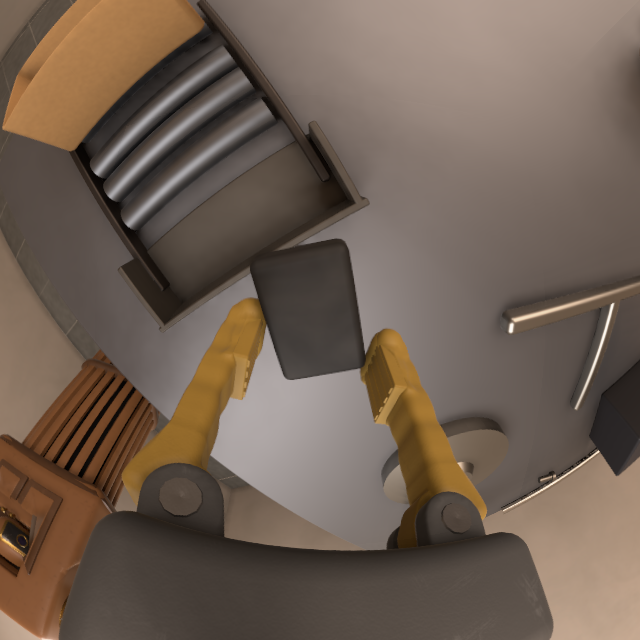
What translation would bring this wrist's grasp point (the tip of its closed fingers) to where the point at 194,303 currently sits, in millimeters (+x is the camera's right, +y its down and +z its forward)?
(-118, -26, 120)

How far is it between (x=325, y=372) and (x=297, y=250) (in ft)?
0.186

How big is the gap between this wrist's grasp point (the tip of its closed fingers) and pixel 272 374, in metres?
0.244

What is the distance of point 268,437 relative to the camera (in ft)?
1.397

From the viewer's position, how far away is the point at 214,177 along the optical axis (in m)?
0.250

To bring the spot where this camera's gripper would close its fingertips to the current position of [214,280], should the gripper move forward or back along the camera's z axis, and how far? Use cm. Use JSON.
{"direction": "forward", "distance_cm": 16.1}

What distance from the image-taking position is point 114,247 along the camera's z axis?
0.276 m

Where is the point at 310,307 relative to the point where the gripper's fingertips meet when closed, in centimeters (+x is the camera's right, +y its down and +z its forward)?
(-0.2, -1.5, -2.1)

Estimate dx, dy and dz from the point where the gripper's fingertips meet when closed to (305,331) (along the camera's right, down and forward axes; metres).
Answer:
(-0.004, -0.006, -0.016)

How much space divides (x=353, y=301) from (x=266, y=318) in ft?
0.120

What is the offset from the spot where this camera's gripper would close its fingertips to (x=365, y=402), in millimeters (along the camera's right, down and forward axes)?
(66, 107, 257)

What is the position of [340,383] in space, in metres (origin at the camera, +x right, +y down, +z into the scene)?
(0.027, 0.084, 0.374)

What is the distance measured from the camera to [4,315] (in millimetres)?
860

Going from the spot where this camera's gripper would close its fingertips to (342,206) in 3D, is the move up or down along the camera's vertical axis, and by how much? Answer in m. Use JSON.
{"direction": "up", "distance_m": 0.109}

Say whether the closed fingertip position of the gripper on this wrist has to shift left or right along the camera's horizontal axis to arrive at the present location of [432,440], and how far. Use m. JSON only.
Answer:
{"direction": "right", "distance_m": 0.038}

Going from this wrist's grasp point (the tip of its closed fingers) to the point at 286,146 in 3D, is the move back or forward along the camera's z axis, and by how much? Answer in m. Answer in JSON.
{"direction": "forward", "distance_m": 0.100}

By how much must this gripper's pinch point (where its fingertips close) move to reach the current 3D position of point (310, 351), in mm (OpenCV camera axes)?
(-2, 3, -11)

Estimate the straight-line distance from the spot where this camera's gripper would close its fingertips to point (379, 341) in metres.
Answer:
0.030

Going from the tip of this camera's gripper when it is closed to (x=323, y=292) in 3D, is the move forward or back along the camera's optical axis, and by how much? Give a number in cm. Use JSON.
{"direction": "back", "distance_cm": 2.3}

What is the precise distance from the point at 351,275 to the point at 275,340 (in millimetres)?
42
